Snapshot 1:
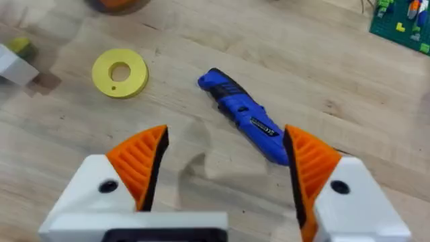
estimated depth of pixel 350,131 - 441 millimeters
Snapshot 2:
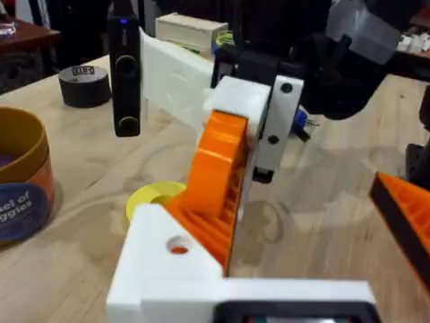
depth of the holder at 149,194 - 392 millimeters
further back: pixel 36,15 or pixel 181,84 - Pixel 36,15
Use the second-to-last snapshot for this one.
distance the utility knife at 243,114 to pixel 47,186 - 325 millimeters
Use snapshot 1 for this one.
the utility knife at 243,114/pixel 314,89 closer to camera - The utility knife at 243,114
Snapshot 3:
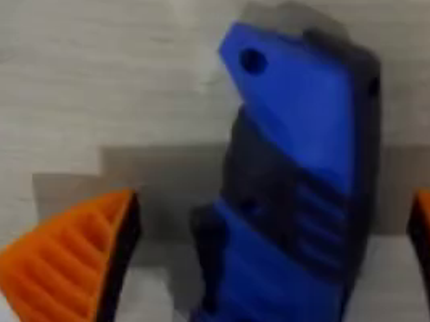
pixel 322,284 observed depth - 177 millimeters
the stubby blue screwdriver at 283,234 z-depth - 172 millimeters
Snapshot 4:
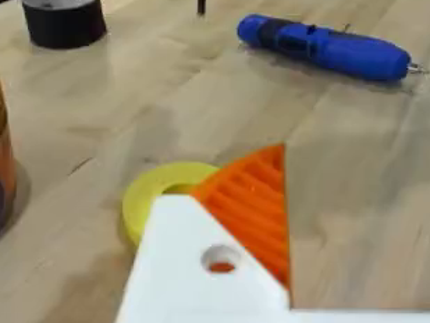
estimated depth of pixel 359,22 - 679 millimeters
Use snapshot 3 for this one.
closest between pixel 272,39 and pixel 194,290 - Pixel 272,39
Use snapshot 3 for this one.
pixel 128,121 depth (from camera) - 199 millimeters
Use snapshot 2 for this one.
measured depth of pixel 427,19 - 1615 millimeters
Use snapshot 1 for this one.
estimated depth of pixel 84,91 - 417 millimeters
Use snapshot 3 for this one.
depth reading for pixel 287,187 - 167 millimeters
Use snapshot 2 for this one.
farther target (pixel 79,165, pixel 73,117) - Pixel 73,117
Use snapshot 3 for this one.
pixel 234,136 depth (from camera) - 177 millimeters
